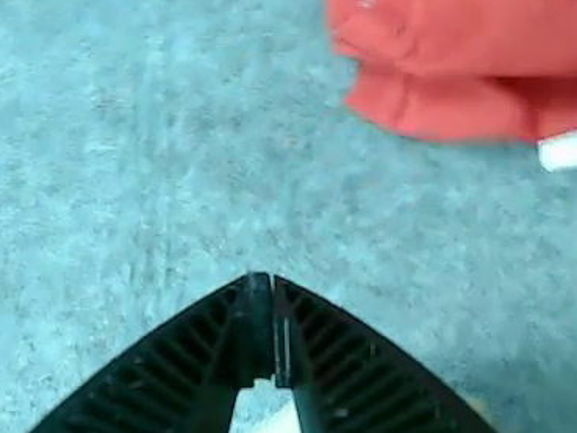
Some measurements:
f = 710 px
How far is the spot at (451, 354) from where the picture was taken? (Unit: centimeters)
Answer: ~25.3 centimeters.
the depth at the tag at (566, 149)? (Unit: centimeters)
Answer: ~23.2 centimeters.
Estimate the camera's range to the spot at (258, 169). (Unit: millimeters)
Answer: ~242 millimeters.
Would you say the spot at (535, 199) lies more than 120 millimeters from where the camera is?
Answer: Yes.
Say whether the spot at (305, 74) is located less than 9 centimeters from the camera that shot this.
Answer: No.
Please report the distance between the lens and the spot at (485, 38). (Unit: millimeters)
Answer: ~204 millimeters.
